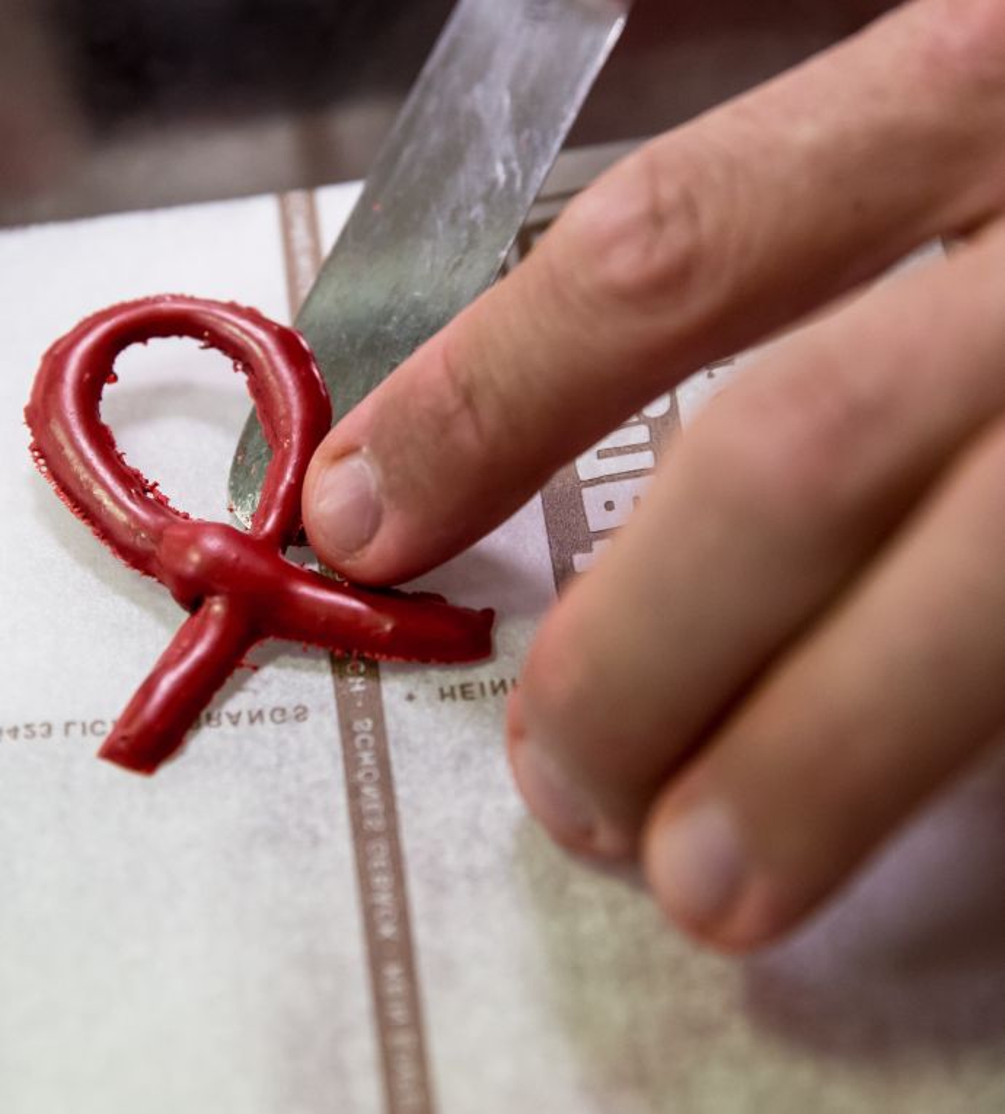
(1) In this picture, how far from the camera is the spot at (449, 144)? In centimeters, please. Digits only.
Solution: 26.7
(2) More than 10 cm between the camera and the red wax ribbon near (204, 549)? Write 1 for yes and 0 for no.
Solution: 1
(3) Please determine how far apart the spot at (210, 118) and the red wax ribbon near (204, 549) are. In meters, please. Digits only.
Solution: 0.106
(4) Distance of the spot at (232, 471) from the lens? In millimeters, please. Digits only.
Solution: 249
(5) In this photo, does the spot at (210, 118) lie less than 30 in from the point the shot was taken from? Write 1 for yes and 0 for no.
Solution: 1
